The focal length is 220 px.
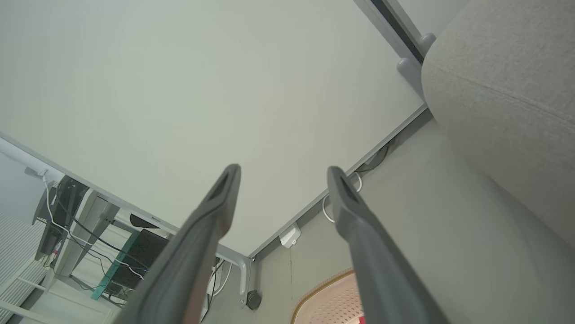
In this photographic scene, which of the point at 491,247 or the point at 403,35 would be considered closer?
the point at 491,247

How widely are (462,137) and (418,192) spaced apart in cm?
31.3

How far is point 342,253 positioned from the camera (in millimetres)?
693

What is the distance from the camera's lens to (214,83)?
1.990ft

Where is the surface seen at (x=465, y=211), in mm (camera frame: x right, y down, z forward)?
(407, 115, 485)

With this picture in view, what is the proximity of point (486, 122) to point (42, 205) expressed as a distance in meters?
1.548

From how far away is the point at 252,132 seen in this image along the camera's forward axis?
0.685m

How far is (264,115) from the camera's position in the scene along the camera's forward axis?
660mm

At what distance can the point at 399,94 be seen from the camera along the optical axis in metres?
0.649

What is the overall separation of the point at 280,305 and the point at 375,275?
85.8 centimetres

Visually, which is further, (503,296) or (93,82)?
(93,82)

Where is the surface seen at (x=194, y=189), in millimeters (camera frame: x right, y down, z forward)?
(-327, 102, 781)

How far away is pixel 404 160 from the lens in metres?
0.710

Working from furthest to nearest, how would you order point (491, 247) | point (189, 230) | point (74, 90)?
point (74, 90), point (491, 247), point (189, 230)

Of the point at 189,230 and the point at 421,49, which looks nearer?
the point at 189,230

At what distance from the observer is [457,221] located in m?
0.486

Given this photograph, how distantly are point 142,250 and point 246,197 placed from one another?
1.483m

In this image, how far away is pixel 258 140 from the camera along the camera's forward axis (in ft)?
2.292

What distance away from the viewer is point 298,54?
58.0cm

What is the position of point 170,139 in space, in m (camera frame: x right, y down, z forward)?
(-0.360, -0.065, 0.681)

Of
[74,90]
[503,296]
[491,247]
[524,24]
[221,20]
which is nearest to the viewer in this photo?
[524,24]

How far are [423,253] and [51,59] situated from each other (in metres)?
1.064

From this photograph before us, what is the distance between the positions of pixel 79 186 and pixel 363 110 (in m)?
1.153
